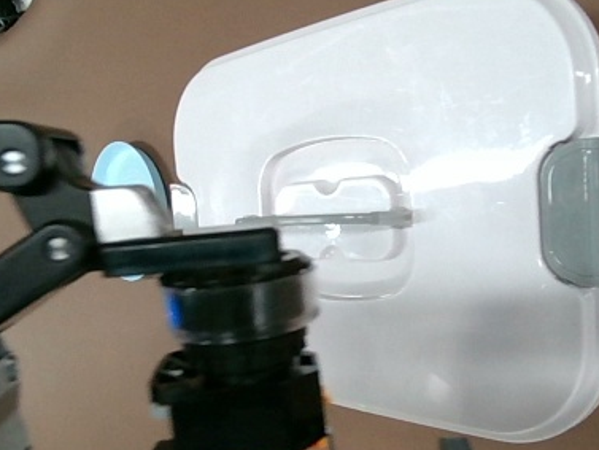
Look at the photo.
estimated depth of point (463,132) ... 30.3 centimeters.
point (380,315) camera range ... 35.5 centimeters.
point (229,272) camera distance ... 14.6 centimeters.
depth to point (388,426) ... 55.7 centimeters.
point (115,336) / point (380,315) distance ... 66.5 centimeters.
